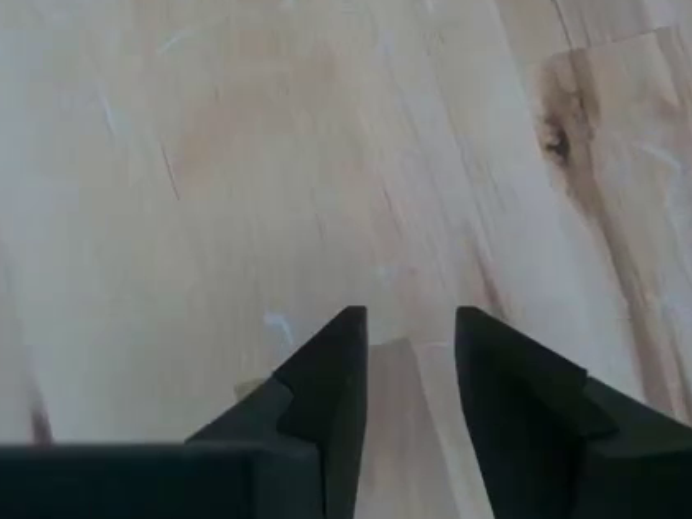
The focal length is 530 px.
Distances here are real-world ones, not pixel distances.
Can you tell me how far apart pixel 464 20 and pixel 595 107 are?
0.127ft

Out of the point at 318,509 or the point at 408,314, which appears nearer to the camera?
the point at 318,509

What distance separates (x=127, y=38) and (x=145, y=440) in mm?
95

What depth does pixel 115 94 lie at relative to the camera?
0.128 meters

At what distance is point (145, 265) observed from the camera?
0.416 ft

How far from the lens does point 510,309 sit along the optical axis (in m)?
0.127

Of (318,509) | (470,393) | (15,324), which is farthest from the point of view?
(15,324)

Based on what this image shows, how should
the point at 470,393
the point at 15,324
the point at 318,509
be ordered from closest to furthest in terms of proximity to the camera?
1. the point at 318,509
2. the point at 470,393
3. the point at 15,324

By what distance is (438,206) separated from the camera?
0.418 feet

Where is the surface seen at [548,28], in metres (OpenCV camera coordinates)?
(0.050, -0.057, 0.129)

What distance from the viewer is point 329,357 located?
8.1 centimetres

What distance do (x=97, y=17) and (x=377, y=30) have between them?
0.220ft

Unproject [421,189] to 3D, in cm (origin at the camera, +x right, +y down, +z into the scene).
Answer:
(1.8, -1.7, 12.7)

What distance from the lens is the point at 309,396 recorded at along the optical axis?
0.225ft

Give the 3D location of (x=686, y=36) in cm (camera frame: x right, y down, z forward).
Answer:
(8.5, -5.6, 12.9)

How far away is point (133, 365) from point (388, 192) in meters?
0.072

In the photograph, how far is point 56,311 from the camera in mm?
126

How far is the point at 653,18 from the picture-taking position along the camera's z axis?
0.129m

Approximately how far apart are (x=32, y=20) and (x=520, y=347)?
132mm

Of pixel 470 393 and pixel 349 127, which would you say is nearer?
pixel 470 393

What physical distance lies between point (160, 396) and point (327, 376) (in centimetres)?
6.7

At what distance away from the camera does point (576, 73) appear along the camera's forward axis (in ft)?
0.421

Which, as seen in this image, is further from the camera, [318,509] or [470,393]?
[470,393]
